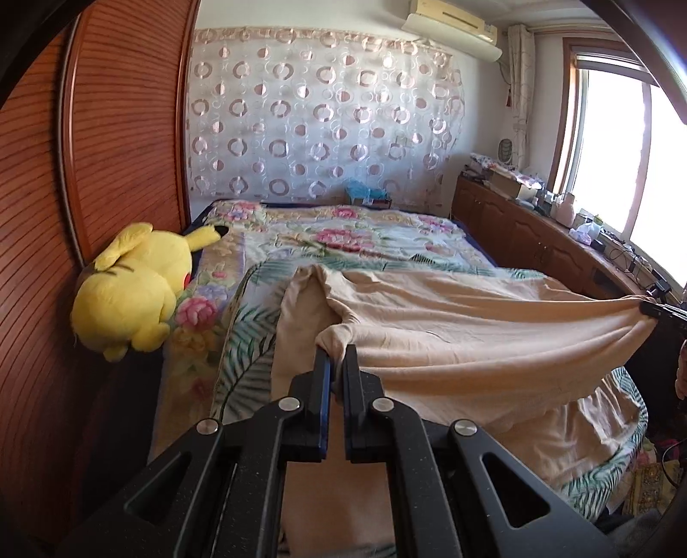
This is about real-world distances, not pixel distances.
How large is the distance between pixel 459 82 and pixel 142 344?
261.3 cm

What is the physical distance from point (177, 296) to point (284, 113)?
1.70 meters

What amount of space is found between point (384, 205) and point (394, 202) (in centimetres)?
28.0

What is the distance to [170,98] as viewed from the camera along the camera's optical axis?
2.293ft

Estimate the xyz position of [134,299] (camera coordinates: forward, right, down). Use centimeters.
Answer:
(39.7, -38.5, 2.2)

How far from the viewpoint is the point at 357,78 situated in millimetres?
1537

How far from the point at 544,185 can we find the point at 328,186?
1801 mm

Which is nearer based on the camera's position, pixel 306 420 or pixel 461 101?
pixel 306 420

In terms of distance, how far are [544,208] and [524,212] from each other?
0.28m

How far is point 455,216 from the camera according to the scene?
2.21m

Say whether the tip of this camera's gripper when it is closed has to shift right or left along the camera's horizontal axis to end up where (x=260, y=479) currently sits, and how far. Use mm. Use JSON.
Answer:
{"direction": "left", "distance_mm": 17}

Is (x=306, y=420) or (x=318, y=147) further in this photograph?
(x=318, y=147)

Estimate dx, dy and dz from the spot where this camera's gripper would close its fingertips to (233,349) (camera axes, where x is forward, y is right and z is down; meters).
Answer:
(0.136, -0.111, 0.031)

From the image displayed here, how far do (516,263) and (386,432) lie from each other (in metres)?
1.91

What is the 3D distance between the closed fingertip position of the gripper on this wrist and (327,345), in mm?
19

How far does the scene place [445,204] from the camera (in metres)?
2.22

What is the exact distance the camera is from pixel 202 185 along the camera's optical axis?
6.015 ft

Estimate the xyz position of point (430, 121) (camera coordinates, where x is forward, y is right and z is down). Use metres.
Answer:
(1.765, 0.775, -1.369)

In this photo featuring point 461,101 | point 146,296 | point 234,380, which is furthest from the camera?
point 461,101

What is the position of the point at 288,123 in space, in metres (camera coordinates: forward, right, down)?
(1.686, -0.359, -1.233)

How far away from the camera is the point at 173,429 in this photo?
38.0cm

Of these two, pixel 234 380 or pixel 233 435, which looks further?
pixel 234 380

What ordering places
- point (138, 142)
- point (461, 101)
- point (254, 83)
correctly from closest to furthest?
point (138, 142), point (254, 83), point (461, 101)

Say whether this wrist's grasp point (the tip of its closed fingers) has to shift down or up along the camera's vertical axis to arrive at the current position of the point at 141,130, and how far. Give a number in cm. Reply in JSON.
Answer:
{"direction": "up", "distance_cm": 55.5}

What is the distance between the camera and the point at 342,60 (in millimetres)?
1433

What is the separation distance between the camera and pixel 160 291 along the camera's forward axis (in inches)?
18.74

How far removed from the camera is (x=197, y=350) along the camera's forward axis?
0.52m
